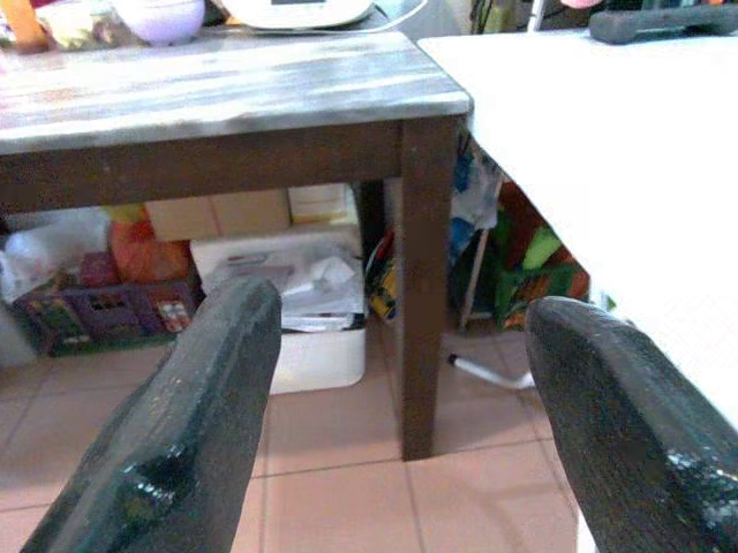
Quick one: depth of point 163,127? Around 17.2in.
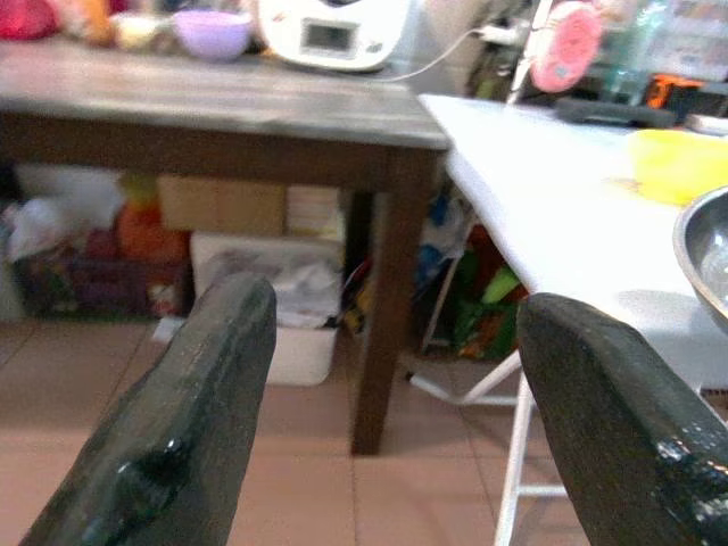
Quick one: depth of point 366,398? Around 35.1in.
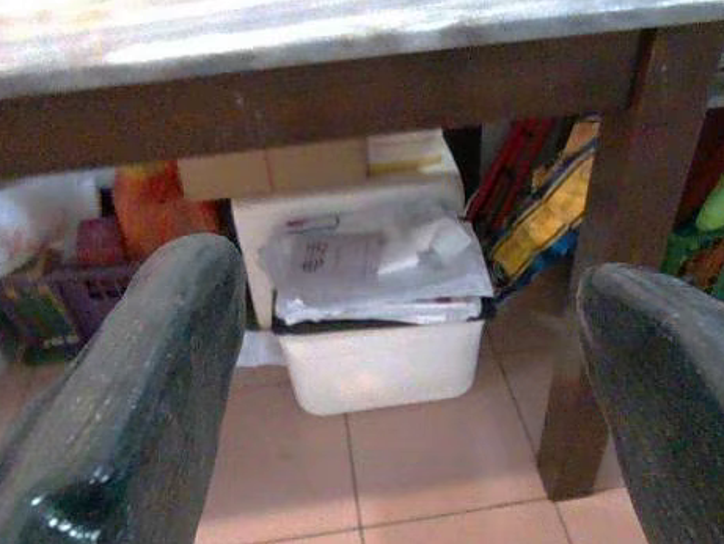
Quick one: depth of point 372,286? Around 35.1in.
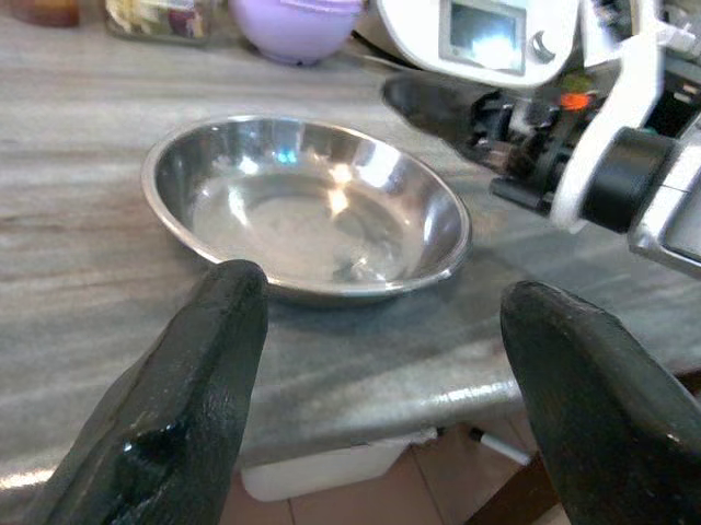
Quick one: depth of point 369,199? Around 10.5in.
